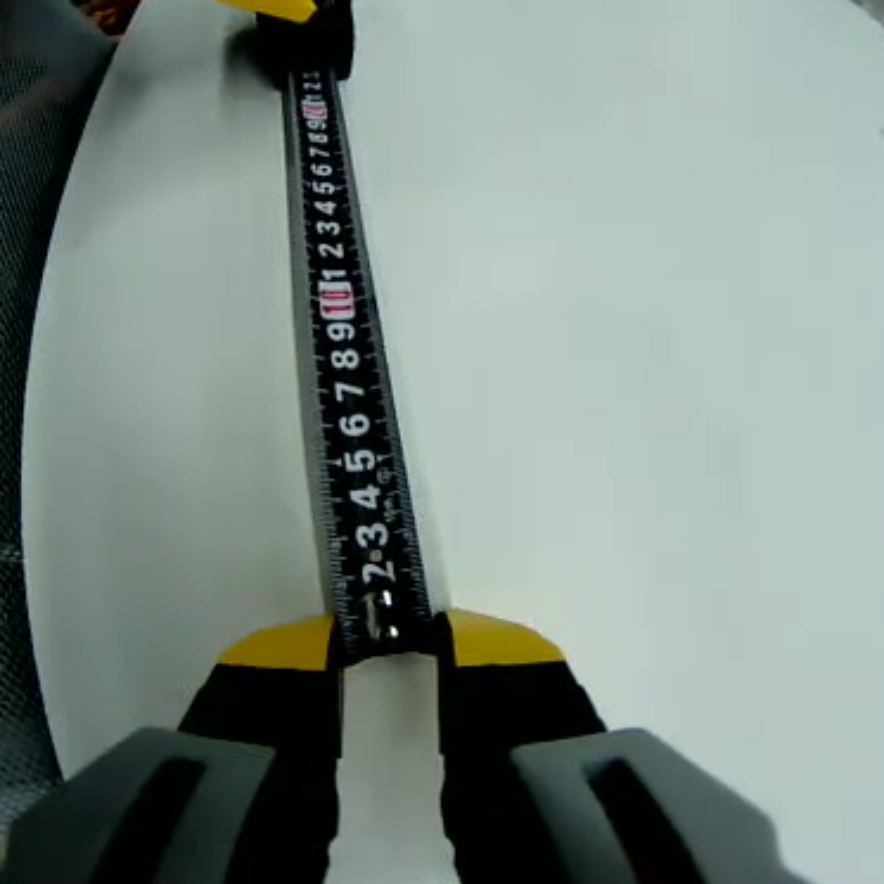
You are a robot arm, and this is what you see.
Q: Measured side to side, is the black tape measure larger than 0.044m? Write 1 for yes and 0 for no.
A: 0
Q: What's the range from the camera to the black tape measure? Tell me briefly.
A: I'd say 0.124m.
